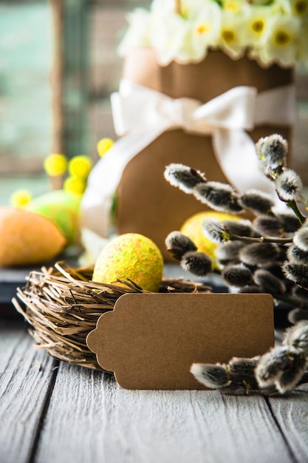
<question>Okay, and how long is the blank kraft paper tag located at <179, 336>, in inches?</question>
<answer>3.6 inches</answer>
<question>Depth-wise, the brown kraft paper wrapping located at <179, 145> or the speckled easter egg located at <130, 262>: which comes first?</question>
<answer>the speckled easter egg</answer>
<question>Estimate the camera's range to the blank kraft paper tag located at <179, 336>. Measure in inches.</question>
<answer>16.1 inches</answer>
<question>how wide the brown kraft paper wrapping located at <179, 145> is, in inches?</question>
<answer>5.1 inches</answer>
